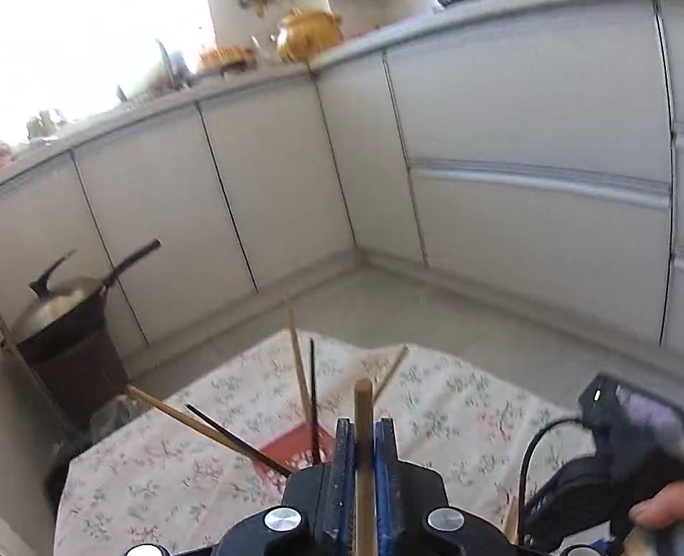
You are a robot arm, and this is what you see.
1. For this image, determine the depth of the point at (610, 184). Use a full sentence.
The camera sees the point at (610, 184) at a depth of 0.70 m.
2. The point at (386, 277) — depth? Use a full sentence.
In this image, the depth of the point at (386, 277) is roughly 1.52 m.
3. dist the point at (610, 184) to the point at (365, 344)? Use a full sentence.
The point at (365, 344) lies at a distance from the point at (610, 184) of about 0.73 m.
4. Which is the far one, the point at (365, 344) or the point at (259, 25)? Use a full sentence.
Depth comparison of the point at (365, 344) and the point at (259, 25): the farther is the point at (259, 25).
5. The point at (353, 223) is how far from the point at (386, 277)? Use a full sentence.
Measured in 3D, the distance from the point at (386, 277) to the point at (353, 223) is 0.23 m.
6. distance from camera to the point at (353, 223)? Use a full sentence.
The point at (353, 223) appears at a camera distance of 1.57 m.
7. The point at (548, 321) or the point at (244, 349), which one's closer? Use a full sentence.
In the comparison between the point at (244, 349) and the point at (548, 321), the closer to the camera is the point at (548, 321).
